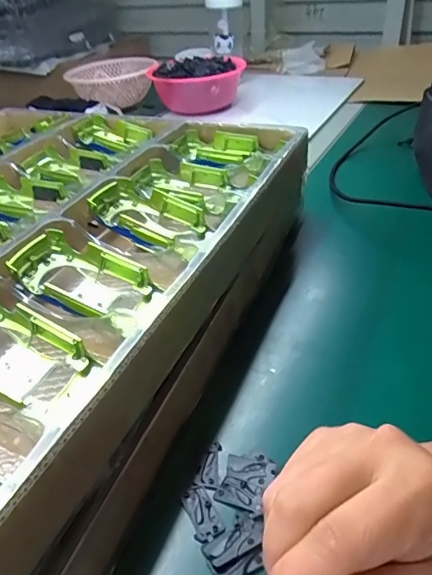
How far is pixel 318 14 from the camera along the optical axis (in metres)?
1.221

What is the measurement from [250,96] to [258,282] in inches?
39.96

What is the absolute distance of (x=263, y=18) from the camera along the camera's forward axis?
42.44 inches

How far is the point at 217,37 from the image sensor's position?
0.967 metres

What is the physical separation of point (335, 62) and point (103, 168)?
0.844 meters

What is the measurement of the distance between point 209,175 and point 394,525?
36.8cm

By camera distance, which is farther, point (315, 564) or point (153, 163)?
point (153, 163)

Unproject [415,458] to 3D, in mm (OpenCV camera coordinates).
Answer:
(69, 59, 156)

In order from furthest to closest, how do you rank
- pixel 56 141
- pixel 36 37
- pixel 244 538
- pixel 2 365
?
1. pixel 36 37
2. pixel 56 141
3. pixel 2 365
4. pixel 244 538

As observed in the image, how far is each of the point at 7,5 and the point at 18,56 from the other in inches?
4.69

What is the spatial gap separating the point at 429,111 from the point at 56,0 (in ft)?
3.502

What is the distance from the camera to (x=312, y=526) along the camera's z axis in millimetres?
149

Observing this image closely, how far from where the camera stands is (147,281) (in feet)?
1.131

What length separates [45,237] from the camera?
1.167 ft

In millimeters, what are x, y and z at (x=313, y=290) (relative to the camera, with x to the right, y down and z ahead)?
(98, 3, 453)

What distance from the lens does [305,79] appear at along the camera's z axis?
3.591 ft

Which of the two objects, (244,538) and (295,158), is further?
(295,158)

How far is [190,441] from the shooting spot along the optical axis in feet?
1.058

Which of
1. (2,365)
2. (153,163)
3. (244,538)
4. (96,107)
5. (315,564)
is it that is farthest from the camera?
(96,107)

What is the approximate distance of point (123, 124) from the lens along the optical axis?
57.0cm

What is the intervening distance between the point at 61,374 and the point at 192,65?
79.0 centimetres

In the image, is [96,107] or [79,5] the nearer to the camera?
[96,107]

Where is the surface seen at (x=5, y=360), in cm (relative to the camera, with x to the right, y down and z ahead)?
(-14.0, 4.9, 30.2)
